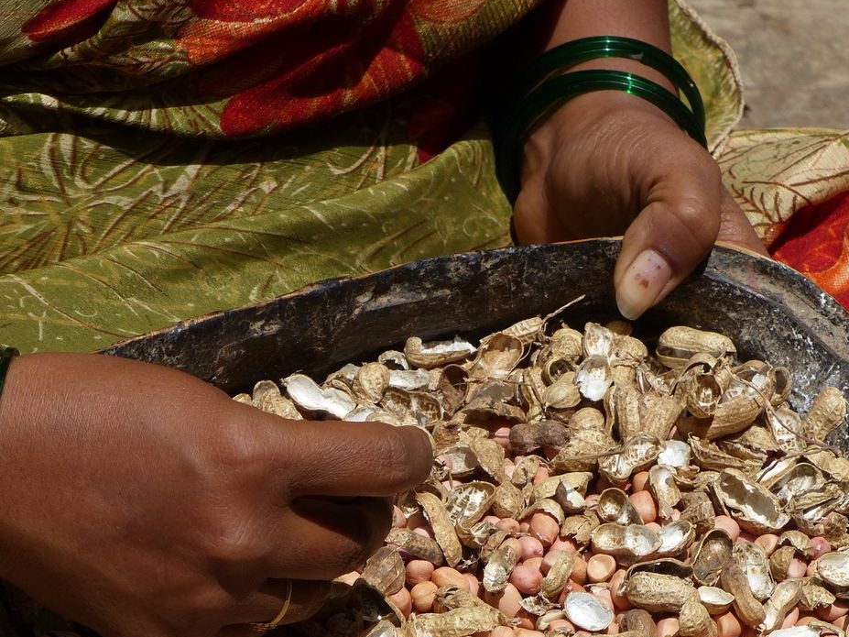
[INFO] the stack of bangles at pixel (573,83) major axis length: 6.6 centimetres
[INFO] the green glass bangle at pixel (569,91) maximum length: 6.1 centimetres
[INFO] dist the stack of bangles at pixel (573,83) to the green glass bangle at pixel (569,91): 0.3 centimetres
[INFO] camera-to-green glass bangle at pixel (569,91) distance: 59.7 centimetres
